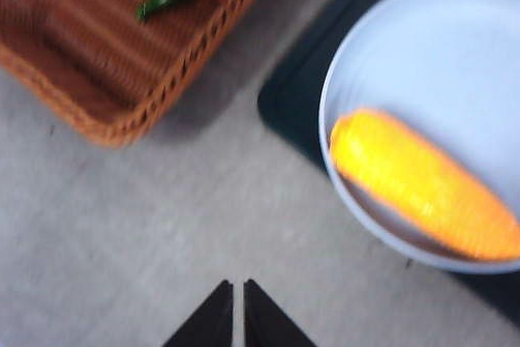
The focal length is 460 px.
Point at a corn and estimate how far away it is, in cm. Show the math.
Position in the image: (424, 186)
Edges: (336, 122), (519, 256)
Span in the image = √((519 − 336)² + (256 − 122)²) = 227 px
Real span ≈ 14.0 cm
Depth = focal length × real span / span in the image = 460 × 14.0 / 227 = 28.4 cm
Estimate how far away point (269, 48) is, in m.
0.376
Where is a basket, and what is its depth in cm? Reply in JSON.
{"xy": [73, 50], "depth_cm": 39.1}
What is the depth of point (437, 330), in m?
0.319
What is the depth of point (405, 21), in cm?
34.8
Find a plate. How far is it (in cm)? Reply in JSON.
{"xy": [455, 50], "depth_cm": 34.6}
